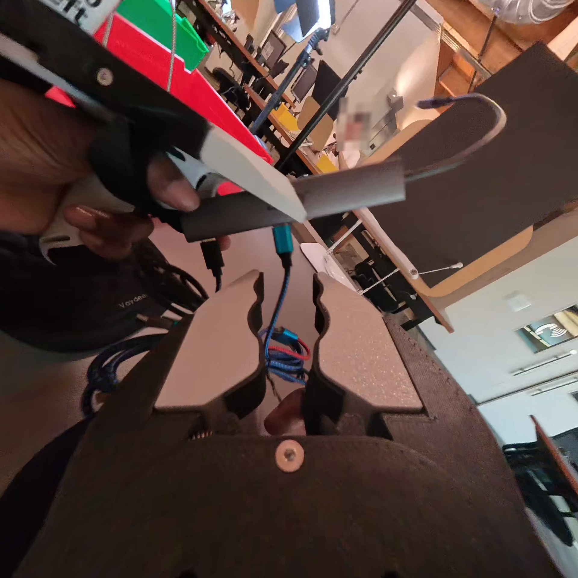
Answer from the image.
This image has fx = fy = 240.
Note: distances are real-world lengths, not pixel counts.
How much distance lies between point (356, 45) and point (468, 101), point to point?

530.3 centimeters

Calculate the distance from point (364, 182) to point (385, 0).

606.2 centimeters

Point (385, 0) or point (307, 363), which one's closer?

point (307, 363)

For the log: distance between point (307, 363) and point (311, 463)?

29.6 centimeters

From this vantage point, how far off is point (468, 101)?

49.6 centimeters

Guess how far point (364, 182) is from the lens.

12.7 centimeters

